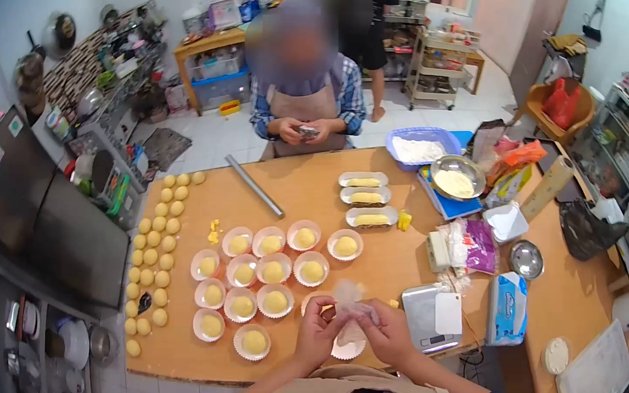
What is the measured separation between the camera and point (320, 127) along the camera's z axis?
2.826ft

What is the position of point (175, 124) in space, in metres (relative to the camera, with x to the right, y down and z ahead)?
(-1.397, -0.719, 2.337)

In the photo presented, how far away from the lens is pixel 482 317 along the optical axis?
0.56 metres

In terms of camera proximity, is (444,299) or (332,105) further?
(332,105)

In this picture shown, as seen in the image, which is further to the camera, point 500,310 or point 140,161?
point 140,161

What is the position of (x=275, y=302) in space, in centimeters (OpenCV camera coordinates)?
(-10.3, 26.5, 63.0)

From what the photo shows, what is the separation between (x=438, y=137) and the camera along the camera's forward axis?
90.6 cm

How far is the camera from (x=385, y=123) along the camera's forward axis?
2039 millimetres

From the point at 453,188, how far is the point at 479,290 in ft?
1.04

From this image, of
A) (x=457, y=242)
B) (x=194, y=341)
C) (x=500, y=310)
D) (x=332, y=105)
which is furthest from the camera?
(x=332, y=105)

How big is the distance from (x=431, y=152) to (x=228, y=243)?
0.72 m

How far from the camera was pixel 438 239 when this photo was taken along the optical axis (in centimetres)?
64.6

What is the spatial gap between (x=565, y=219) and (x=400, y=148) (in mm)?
715

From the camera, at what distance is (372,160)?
0.90 m

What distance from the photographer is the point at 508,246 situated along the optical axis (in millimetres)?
643

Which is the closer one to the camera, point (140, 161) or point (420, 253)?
point (420, 253)

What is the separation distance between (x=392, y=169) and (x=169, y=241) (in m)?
0.78

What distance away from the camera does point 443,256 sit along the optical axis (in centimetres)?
61.7

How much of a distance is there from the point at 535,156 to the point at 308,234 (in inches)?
28.67

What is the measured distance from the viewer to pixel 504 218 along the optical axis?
0.65 metres

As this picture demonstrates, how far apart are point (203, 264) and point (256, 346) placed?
0.28 m

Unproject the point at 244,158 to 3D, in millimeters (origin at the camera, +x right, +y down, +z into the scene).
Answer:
(-582, -312, 2134)

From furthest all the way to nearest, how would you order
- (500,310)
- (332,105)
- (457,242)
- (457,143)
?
(332,105)
(457,143)
(457,242)
(500,310)
